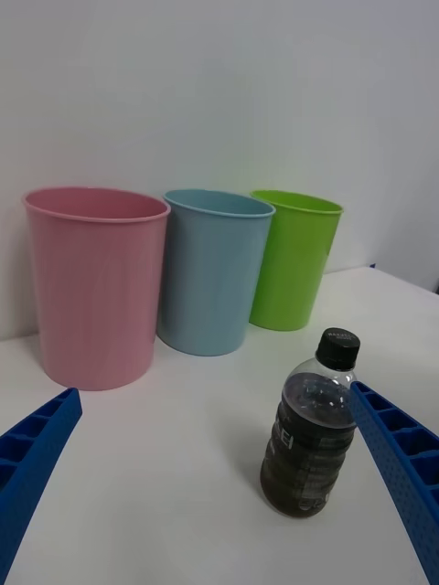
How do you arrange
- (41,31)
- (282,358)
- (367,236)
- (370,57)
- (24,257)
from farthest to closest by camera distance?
1. (367,236)
2. (370,57)
3. (282,358)
4. (24,257)
5. (41,31)

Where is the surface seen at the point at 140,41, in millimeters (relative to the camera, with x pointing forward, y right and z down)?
(445, -97, -317)

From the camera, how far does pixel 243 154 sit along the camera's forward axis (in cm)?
60.9

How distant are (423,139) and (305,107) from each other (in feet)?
1.46

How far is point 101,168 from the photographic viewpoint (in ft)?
1.60

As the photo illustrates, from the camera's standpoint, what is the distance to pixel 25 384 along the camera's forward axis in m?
0.44

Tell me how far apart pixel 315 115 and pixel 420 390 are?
50.6 cm

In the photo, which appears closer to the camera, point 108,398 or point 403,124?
point 108,398

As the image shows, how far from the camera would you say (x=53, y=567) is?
27.1cm

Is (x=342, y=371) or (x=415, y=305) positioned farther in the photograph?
(x=415, y=305)

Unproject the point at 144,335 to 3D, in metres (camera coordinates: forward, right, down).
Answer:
(0.463, -0.094, 0.052)

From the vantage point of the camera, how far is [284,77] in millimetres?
584

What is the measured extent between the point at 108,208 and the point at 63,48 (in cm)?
18.6

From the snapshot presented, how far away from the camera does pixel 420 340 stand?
0.68m

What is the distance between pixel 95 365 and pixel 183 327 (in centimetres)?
14.5

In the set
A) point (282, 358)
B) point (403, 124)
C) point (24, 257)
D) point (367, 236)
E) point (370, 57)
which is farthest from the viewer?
point (367, 236)

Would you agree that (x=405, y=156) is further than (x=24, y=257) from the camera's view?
Yes

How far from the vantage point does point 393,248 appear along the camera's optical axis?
1058mm

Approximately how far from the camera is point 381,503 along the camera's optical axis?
0.36 metres

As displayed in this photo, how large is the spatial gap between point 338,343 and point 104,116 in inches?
15.89

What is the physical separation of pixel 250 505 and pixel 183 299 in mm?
274

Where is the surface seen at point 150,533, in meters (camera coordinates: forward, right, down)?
(0.302, -0.057, 0.203)

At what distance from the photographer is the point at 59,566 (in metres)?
0.27
